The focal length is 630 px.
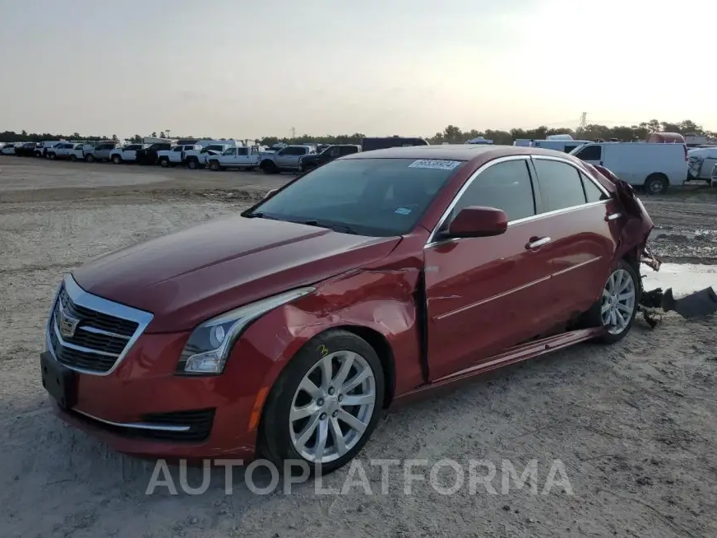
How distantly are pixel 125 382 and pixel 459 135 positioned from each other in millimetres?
78832

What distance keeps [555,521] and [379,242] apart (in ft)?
5.45

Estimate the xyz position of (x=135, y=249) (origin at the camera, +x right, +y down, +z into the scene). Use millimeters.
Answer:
(-1360, -118, 3851)

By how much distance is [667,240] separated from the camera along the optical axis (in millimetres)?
11275

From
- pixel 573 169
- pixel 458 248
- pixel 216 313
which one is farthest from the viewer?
pixel 573 169

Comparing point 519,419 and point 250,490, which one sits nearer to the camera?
point 250,490

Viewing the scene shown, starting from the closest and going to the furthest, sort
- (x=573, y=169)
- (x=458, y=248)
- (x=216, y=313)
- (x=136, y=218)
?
(x=216, y=313) < (x=458, y=248) < (x=573, y=169) < (x=136, y=218)

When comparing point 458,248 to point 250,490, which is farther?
point 458,248

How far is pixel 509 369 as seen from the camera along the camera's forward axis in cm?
477

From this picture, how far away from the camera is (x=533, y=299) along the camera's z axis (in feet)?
14.4

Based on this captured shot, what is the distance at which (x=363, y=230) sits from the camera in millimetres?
3805

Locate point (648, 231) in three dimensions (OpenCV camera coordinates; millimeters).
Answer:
(2593, -335, 5642)

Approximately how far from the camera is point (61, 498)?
3051 millimetres

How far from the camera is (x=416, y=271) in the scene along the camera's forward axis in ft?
11.8

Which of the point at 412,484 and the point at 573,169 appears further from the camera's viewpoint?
the point at 573,169

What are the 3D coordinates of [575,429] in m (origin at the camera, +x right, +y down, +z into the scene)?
(1.31, 0.98, 3.83)

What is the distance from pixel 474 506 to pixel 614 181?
3659 mm

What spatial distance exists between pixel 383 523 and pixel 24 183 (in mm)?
26967

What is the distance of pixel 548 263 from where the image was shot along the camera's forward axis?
4.48 m

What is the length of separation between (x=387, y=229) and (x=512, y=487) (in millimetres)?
1586

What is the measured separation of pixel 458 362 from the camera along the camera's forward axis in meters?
3.87

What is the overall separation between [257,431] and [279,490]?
14.4 inches

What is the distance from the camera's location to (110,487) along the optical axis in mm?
3154
